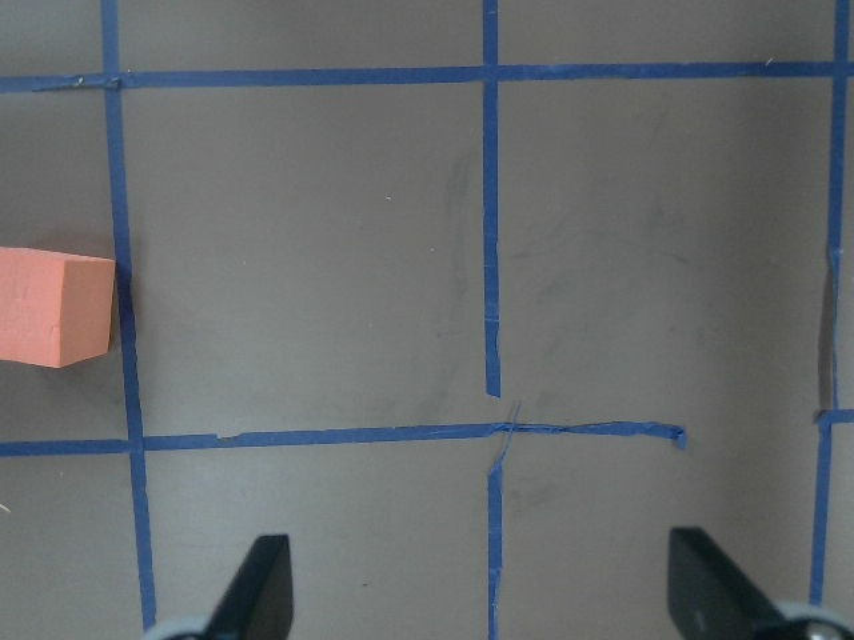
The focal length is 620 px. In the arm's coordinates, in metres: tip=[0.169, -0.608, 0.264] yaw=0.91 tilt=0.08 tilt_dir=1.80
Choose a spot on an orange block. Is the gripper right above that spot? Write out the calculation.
Orange block: at (55, 294)
Going straight down, the gripper lands at: (432, 389)
Gap right in the image ~ -0.214 m
Gap up in the image ~ 0.072 m
Image right, in the arm's axes = (cos(yaw), sin(yaw)) = (cos(0.91), sin(0.91)) = (0.614, 0.790)
Image up, in the arm's axes = (-sin(yaw), cos(yaw)) = (-0.790, 0.614)
Move = gap right * image right + gap up * image up = -0.214 * (0.614, 0.790) + 0.072 * (-0.790, 0.614) = (-0.188, -0.125) m
New position = tip + move = (0.169, -0.608) + (-0.188, -0.125) = (-0.019, -0.733) m
Length of the move = sqrt((-0.188)**2 + (-0.125)**2) = 0.226 m
Lined up (within 0.02 m)? 0.226 >= 0.02, so no
